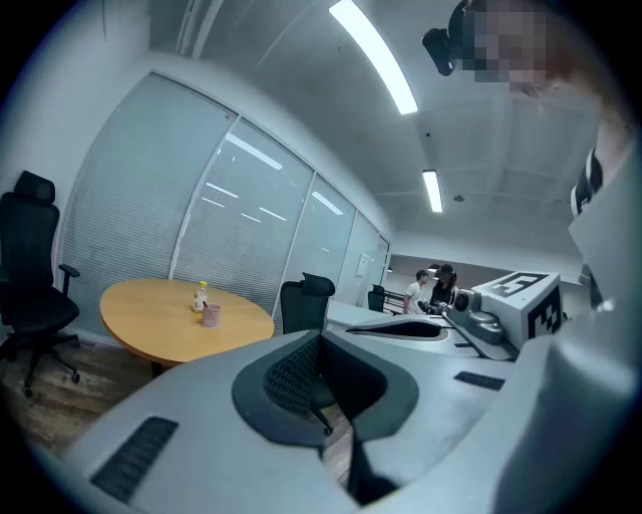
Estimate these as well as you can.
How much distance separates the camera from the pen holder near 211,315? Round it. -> 0.6 m
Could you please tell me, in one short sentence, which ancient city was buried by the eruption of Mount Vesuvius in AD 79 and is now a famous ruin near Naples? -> The Roman city of Pompeii was buried by that eruption.
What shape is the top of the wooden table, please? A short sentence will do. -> The top of the wooden table is round.
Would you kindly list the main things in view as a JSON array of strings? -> ["wooden table", "small bottle with a yellow cap", "pinkish cup", "black chairs", "glass panels with blinds", "ceiling lights", "white box with black-and-white markers", "people"]
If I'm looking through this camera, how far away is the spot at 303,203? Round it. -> 1.8 m
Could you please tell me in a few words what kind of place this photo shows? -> An indoor office space
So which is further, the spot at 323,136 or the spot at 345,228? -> the spot at 345,228
